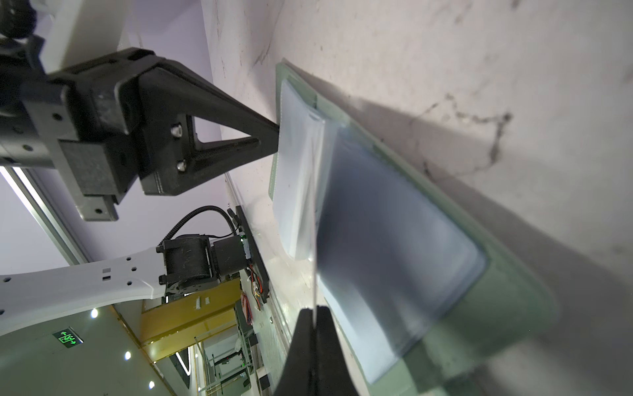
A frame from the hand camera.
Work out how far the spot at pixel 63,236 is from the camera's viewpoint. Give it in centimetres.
~55.8 centimetres
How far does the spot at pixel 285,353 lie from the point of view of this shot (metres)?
~0.337 metres
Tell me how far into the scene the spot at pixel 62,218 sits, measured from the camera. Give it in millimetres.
~555 millimetres
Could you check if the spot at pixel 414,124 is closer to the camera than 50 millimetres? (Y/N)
N
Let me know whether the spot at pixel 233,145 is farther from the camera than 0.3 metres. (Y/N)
N
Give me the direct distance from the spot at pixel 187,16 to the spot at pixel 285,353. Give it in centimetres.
~61.6 centimetres
